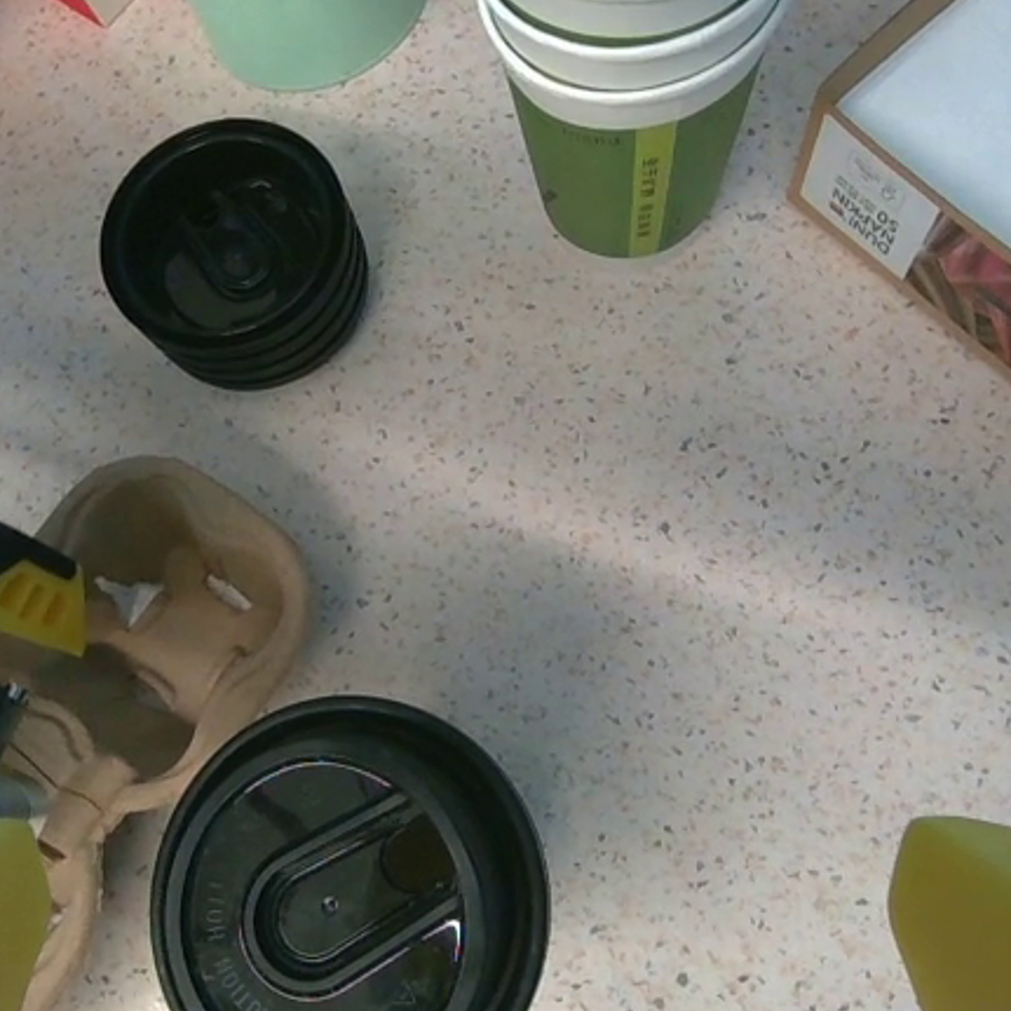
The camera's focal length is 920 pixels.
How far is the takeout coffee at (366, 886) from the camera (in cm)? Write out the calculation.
True span ≈ 8.6 cm
Edge pixels: (153, 886), (547, 886)
Apparent span = 547 − 153 = 394 px
Depth = focal length × true span ÷ apparent span = 920 × 8.6 ÷ 394 = 20.1 cm
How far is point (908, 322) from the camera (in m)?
0.326
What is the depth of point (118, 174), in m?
0.408
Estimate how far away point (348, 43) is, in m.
0.384
